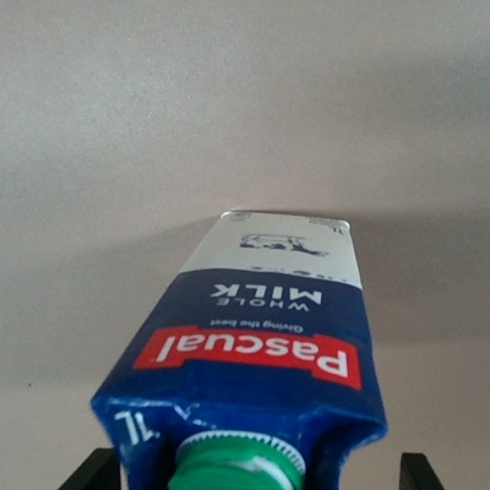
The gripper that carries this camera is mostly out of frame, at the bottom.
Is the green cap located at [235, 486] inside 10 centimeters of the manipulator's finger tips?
yes

